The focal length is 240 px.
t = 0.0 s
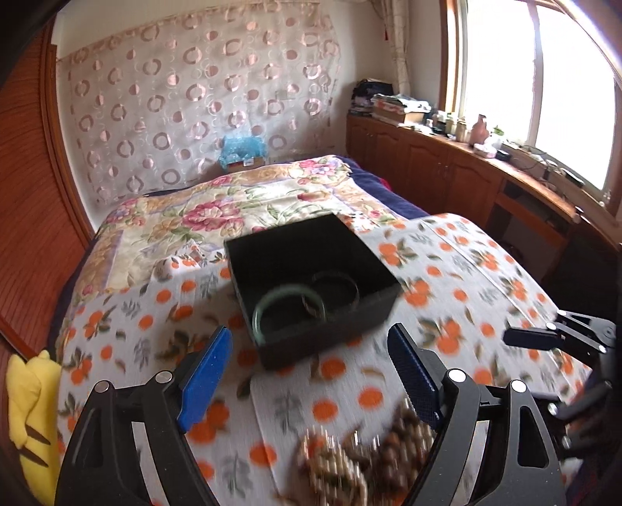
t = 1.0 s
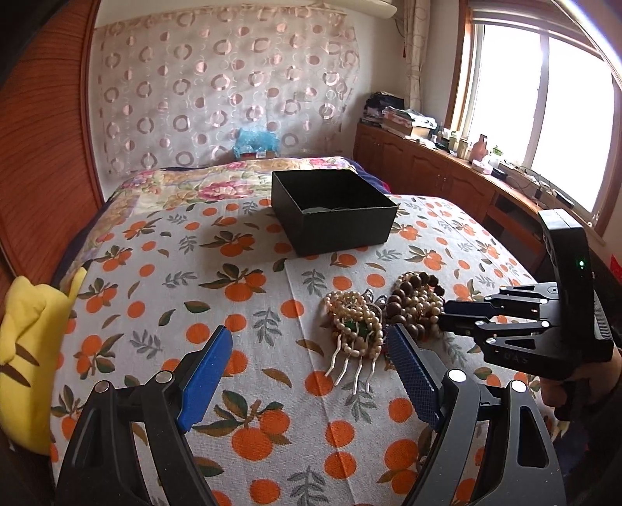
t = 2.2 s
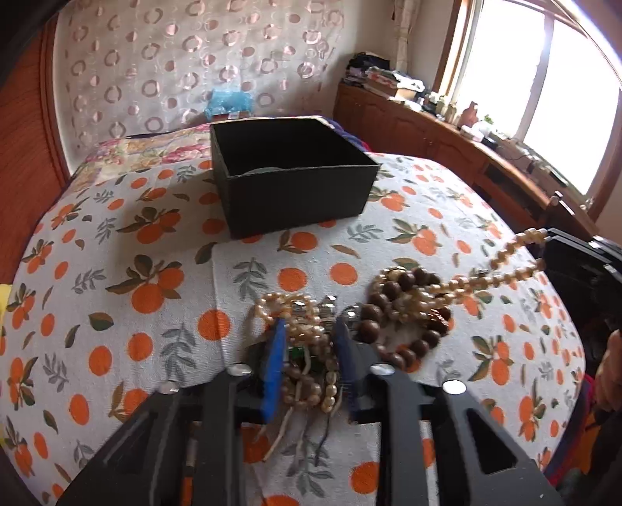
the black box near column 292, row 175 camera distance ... 15.8 cm
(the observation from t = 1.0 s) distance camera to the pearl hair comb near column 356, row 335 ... 18.5 cm
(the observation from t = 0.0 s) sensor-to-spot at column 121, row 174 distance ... 137.5 cm
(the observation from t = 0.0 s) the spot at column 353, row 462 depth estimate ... 11.9 cm
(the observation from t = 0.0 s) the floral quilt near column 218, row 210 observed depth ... 97.7 cm
